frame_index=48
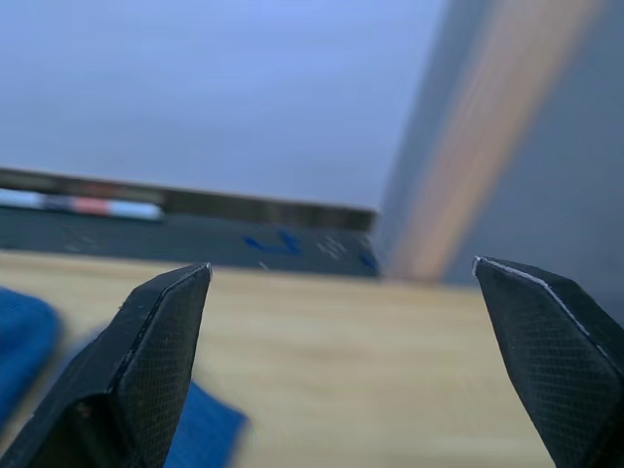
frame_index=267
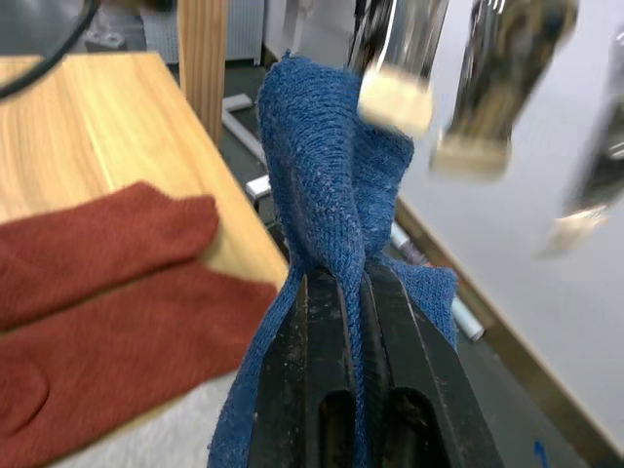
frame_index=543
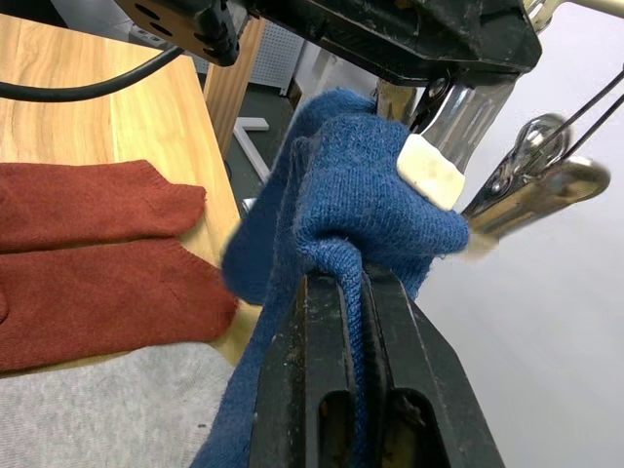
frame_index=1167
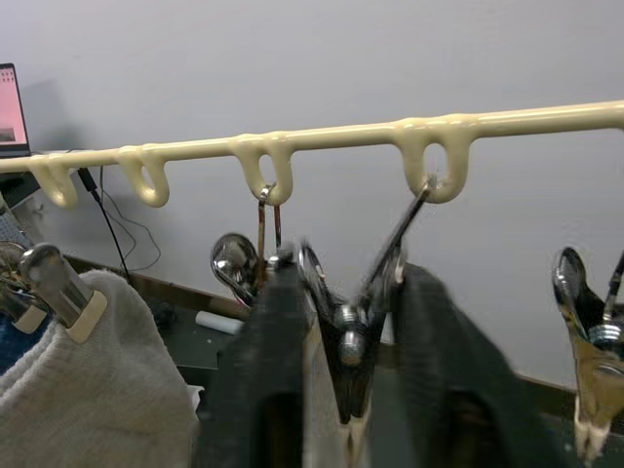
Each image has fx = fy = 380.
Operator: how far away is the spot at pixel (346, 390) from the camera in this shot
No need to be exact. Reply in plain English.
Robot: In this image, the depth of the spot at pixel (346, 390) is roughly 10 cm.
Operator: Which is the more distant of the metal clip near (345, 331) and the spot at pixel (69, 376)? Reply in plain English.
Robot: Comparing the metal clip near (345, 331) with the spot at pixel (69, 376), the object at greater depth is the spot at pixel (69, 376).
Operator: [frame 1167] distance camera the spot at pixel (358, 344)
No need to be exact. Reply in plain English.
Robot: The range from the camera to the spot at pixel (358, 344) is 9 cm.
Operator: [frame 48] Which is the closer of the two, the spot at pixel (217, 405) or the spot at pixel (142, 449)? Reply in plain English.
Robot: In the comparison between the spot at pixel (217, 405) and the spot at pixel (142, 449), the closer to the camera is the spot at pixel (142, 449).
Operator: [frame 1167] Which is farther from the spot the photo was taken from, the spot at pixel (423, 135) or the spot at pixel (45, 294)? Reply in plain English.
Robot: Looking at the spot at pixel (423, 135) and the spot at pixel (45, 294), the one further back is the spot at pixel (45, 294).
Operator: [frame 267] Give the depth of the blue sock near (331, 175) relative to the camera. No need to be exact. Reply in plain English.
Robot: The camera sees the blue sock near (331, 175) at a depth of 9 cm.
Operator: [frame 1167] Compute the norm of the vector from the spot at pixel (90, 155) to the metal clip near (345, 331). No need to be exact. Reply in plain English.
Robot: The spot at pixel (90, 155) and the metal clip near (345, 331) sit about 11 cm from each other.
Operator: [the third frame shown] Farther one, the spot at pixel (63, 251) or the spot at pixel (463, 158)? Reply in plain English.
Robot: Measured from the camera, the farther of the spot at pixel (63, 251) and the spot at pixel (463, 158) is the spot at pixel (63, 251).
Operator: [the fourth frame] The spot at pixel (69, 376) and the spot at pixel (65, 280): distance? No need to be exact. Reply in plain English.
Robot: The spot at pixel (69, 376) and the spot at pixel (65, 280) sit about 4 cm from each other.
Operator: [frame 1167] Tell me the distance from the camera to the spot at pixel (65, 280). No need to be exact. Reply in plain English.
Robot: From where the picture was taken, the spot at pixel (65, 280) is about 13 cm away.
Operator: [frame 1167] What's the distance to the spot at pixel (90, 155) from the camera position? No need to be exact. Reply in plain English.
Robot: The depth of the spot at pixel (90, 155) is 13 cm.
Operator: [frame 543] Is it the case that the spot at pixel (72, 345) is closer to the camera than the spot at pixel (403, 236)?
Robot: no
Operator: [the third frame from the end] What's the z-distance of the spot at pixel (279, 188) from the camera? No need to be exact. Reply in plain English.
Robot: In camera coordinates, the spot at pixel (279, 188) has a depth of 11 cm.
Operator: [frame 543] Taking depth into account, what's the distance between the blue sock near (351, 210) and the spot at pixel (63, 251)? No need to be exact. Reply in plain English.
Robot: distance from the blue sock near (351, 210) to the spot at pixel (63, 251) is roughly 25 cm
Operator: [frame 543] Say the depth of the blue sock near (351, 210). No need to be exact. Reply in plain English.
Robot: The blue sock near (351, 210) is at a depth of 9 cm.
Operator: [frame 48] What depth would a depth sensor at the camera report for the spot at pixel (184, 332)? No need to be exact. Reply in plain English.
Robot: The distance between the camera and the spot at pixel (184, 332) comes out to 8 cm.
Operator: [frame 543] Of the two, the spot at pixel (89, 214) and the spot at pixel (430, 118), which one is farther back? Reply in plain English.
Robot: Of the spot at pixel (89, 214) and the spot at pixel (430, 118), the more distant from the viewpoint is the spot at pixel (89, 214).
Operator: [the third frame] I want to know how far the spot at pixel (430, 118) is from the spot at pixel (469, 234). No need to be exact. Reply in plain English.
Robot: The 3D distance between the spot at pixel (430, 118) and the spot at pixel (469, 234) comes to 3 cm.
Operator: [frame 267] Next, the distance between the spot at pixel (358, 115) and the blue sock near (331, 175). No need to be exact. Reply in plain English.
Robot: Taking depth into account, the spot at pixel (358, 115) and the blue sock near (331, 175) are 2 cm apart.
